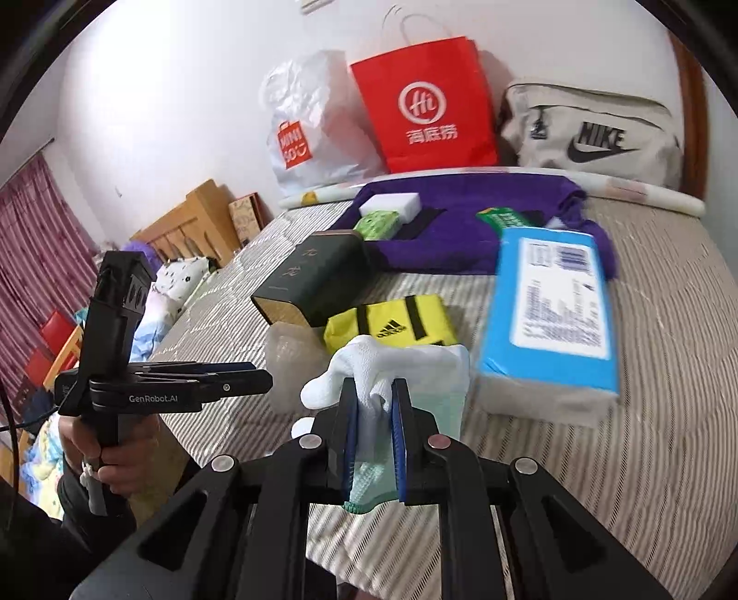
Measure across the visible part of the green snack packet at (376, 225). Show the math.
True size: about 6.2 cm
Opposite edges: (355, 225), (401, 225)
Size in pixels = 401 - 355 = 46 px
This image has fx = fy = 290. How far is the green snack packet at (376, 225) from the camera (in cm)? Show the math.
Distance = focal length * true size / size in pixels = 290 * 6.2 / 46 = 39.1 cm
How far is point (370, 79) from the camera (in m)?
0.395
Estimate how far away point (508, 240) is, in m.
0.220
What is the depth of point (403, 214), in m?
0.382
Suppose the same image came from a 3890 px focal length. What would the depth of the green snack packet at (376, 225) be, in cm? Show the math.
Distance = focal length * true size / size in pixels = 3890 * 6.2 / 46 = 524.3 cm
